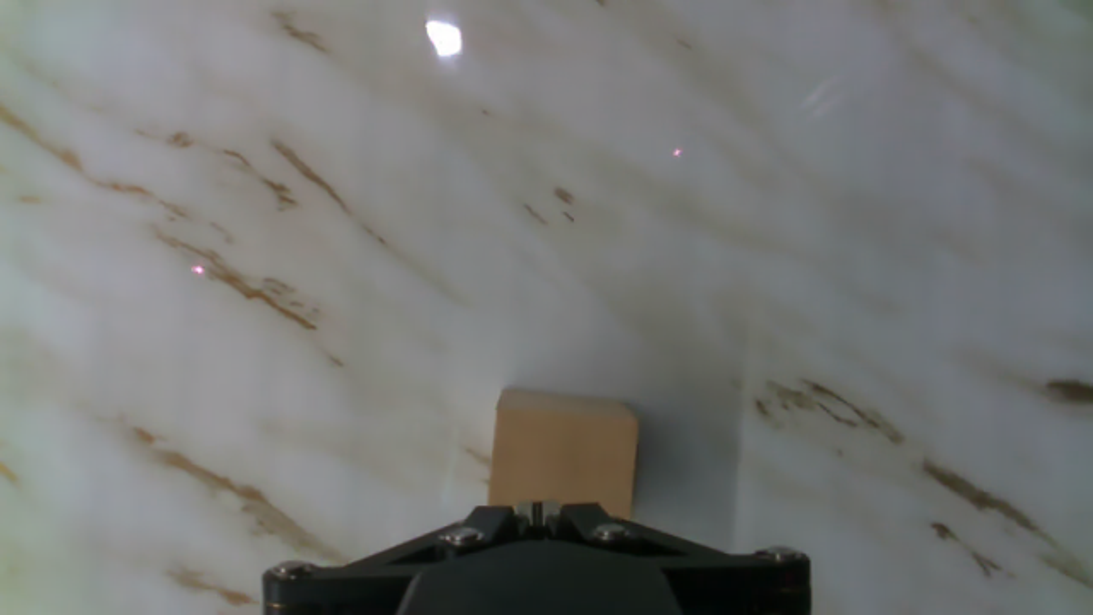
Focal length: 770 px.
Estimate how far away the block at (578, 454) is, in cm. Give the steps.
True span ~ 5.8 cm
Edge pixels: (494, 446), (634, 460)
Span in the image = sqrt((634 - 494)**2 + (460 - 446)**2) = 141 px
Depth = focal length * true span / span in the image = 770 * 5.8 / 141 = 31.7 cm
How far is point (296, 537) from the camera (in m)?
0.372
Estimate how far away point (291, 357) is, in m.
0.373
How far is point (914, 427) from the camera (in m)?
0.383
